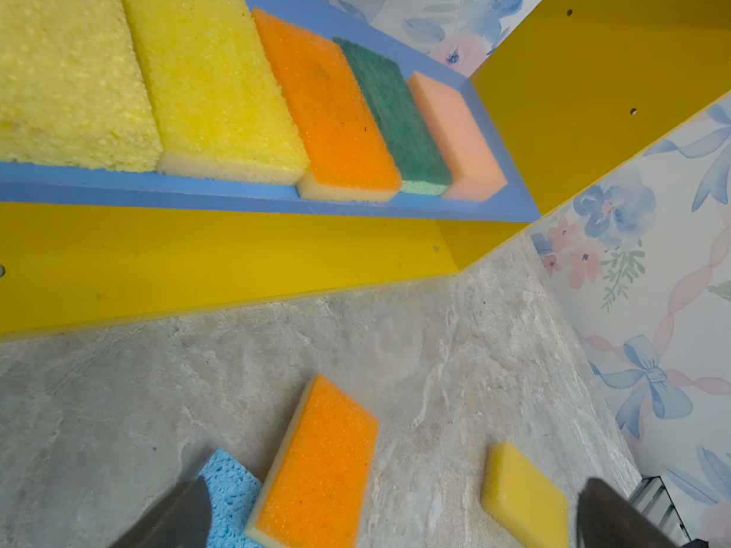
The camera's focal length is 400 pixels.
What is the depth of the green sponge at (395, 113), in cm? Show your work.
Physical size ≈ 12.1 cm
Edge pixels: (366, 48), (432, 194)
Apparent size = √((432 − 366)² + (194 − 48)²) = 160 px
Depth = focal length × physical size / apparent size = 400 × 12.1 / 160 = 30.2 cm
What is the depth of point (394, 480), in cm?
35.2
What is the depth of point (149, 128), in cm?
16.0
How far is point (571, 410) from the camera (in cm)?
61.1
